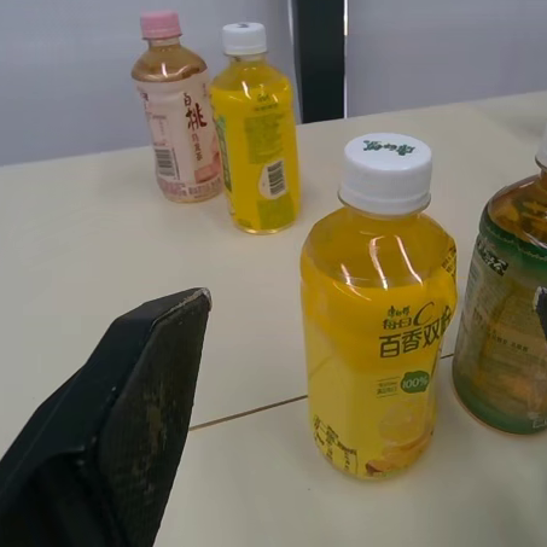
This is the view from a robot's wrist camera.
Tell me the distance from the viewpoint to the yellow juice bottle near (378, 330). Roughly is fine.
0.17 metres.
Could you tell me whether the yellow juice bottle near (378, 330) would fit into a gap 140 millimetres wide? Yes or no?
Yes
